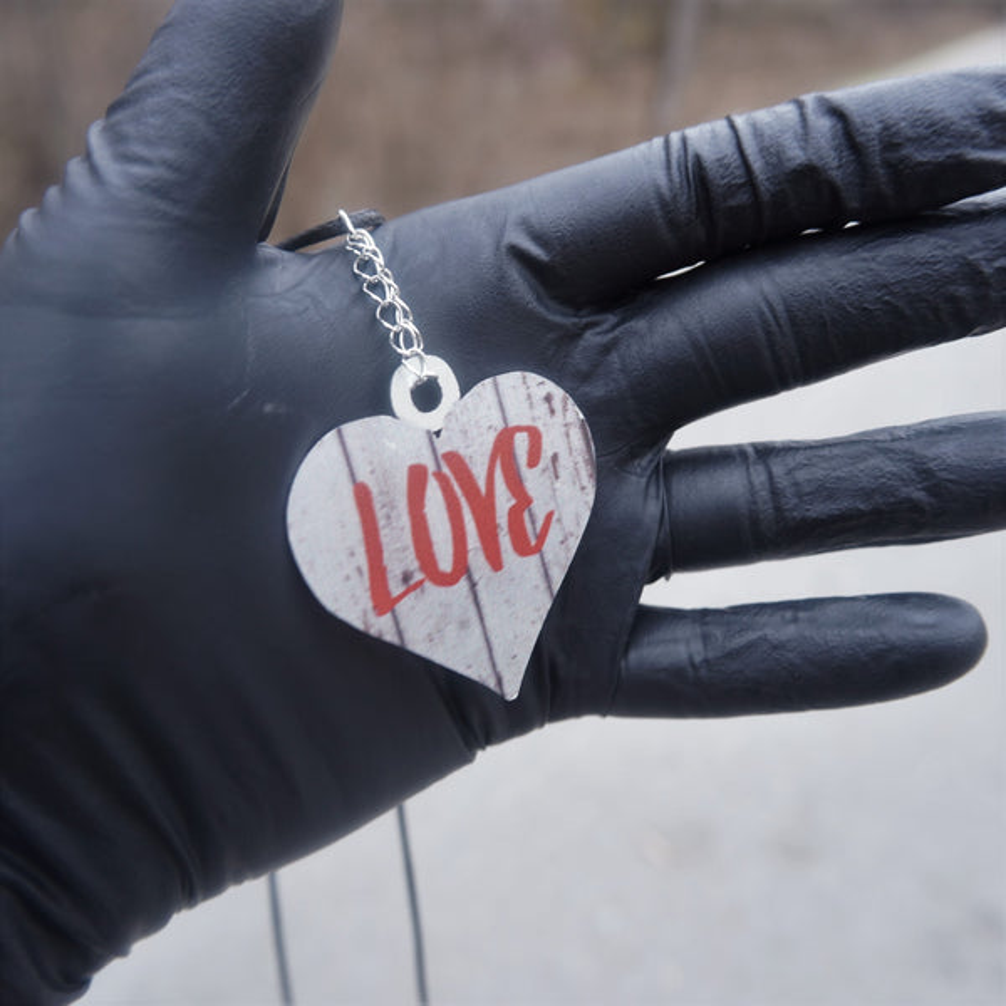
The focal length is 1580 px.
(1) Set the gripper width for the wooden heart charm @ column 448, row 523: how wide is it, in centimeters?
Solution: 4.9 cm
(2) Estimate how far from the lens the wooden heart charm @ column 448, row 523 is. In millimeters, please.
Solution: 247 mm
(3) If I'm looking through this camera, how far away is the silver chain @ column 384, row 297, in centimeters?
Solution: 25.2 cm
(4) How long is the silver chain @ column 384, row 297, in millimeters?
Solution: 29 mm
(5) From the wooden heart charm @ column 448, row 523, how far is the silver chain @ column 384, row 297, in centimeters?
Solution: 3.8 cm
